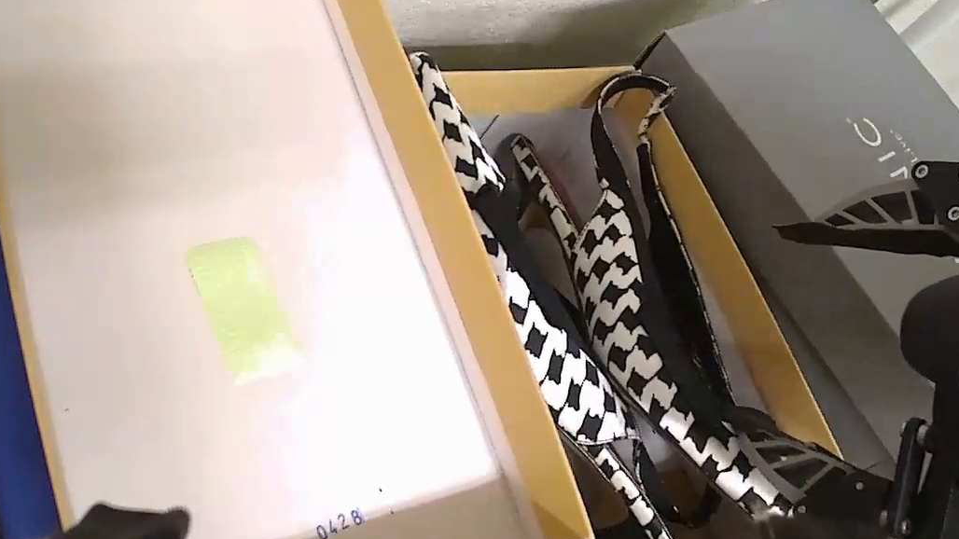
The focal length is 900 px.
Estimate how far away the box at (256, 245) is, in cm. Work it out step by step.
True span: about 15.6 cm
Opposite edges: (16, 313), (457, 189)
Span in pixels = sqrt((457 - 16)^2 + (313 - 189)^2) = 458 px
Depth = focal length * true span / span in pixels = 900 * 15.6 / 458 = 30.7 cm
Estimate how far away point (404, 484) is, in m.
0.303
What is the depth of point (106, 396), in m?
0.278
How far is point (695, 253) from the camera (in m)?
0.457
